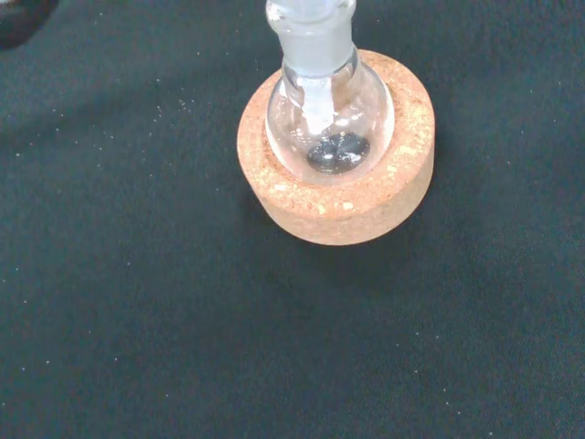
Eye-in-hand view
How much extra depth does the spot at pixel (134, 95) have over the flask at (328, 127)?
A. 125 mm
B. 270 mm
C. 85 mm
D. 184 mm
C
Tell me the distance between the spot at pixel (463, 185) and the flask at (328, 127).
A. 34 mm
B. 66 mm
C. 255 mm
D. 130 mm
B
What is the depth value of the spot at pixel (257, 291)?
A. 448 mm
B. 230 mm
B
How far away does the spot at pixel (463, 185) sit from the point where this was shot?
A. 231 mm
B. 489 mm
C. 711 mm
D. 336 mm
A
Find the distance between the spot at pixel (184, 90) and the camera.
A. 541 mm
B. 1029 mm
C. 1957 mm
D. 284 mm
D
